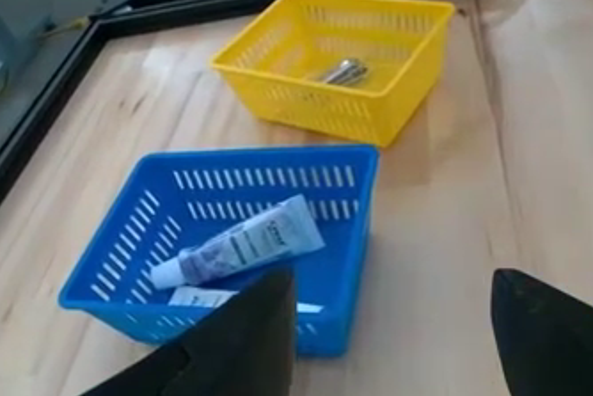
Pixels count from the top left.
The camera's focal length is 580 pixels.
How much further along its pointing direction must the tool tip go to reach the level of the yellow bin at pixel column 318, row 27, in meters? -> 0.398 m from the fingertips.
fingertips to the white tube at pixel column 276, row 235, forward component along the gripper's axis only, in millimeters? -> Roughly 213 mm ahead of the tips.
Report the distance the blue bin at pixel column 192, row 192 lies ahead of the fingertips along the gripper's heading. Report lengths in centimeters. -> Close to 24.9 cm.
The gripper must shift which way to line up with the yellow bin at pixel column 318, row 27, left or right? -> Left, I think.
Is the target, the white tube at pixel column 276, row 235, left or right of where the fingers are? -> left
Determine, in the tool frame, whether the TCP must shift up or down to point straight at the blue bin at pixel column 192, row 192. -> It's down.
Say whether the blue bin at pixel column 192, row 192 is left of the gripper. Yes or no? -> Yes
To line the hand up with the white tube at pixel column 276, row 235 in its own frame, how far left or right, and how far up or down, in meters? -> Go 0.052 m left and 0.080 m down.
